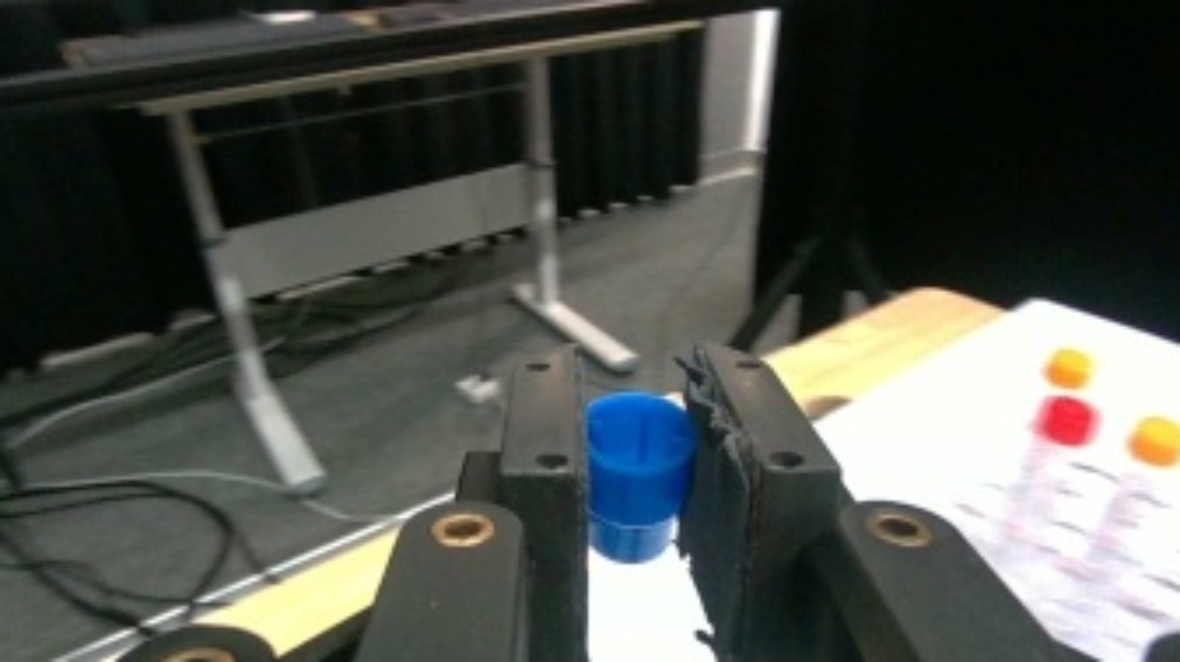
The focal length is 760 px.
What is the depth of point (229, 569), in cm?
128.8
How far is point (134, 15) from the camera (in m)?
1.62
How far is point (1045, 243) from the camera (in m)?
1.13
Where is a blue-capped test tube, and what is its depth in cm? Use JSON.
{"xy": [639, 474], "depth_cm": 9.2}
